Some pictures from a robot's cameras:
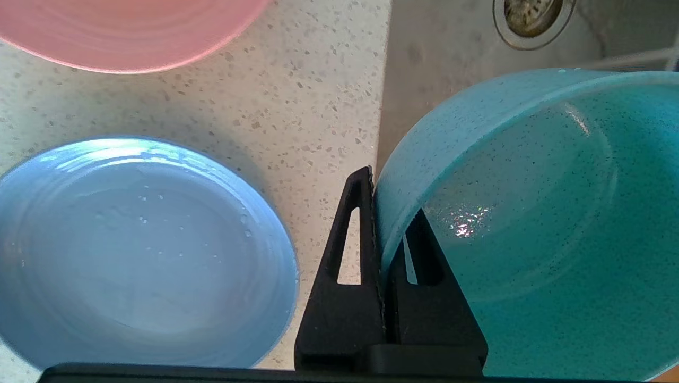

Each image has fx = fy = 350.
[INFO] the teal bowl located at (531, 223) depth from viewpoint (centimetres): 15.1
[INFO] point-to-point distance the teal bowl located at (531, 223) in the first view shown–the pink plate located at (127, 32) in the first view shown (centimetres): 23.0
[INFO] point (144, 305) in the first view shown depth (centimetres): 26.1
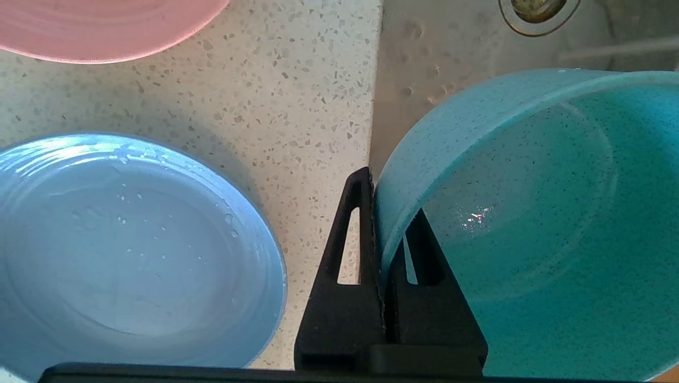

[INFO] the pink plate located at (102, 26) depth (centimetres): 17.1
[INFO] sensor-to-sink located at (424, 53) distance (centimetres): 42.7
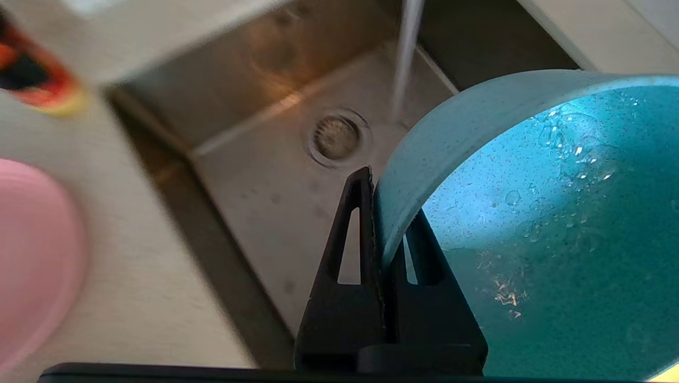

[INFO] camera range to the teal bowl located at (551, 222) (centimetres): 14.8
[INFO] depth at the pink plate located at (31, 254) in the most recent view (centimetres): 32.4
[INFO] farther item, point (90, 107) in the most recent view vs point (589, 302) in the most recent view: point (90, 107) in the most recent view
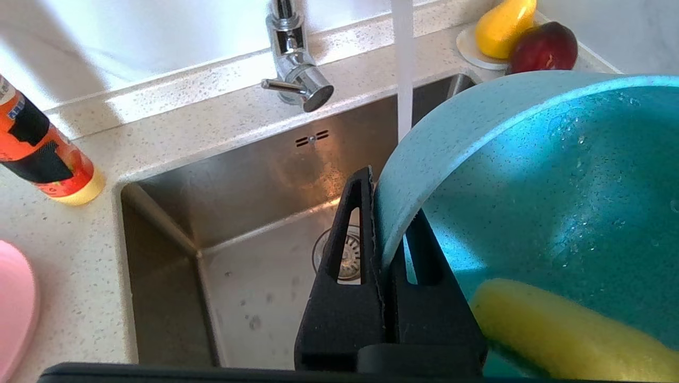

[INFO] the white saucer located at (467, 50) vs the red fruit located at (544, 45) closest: red fruit
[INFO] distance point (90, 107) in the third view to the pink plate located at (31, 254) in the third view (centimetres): 16.3
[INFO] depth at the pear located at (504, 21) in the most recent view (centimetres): 44.9
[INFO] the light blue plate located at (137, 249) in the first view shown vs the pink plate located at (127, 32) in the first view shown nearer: pink plate
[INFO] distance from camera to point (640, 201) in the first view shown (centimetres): 12.7
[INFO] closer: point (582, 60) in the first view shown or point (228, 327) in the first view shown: point (228, 327) in the first view shown
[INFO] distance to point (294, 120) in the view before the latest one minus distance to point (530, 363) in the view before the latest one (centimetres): 47.5
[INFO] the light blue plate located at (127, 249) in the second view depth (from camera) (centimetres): 23.7
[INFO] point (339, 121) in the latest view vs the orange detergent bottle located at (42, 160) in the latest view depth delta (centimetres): 16.7
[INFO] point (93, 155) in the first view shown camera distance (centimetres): 20.8
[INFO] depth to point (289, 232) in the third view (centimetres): 55.9
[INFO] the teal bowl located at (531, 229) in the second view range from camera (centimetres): 15.2
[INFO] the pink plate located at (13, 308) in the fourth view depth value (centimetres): 32.4
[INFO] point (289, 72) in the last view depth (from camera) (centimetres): 39.9
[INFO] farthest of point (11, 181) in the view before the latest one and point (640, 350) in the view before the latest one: point (11, 181) in the view before the latest one
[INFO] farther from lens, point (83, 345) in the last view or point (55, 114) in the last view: point (55, 114) in the last view
